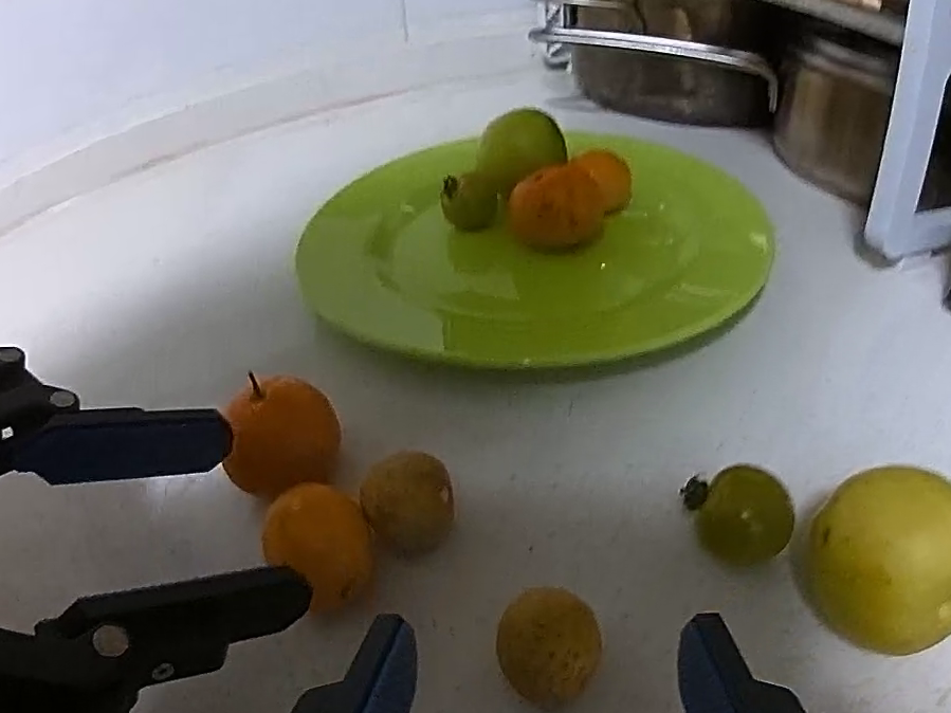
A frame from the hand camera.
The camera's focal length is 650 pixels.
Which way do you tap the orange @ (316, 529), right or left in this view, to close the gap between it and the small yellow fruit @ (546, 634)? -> Right
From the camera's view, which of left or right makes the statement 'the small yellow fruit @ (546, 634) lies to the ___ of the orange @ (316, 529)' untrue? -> Left
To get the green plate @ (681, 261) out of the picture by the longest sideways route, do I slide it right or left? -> Left
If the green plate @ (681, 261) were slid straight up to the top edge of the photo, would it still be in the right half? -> Yes
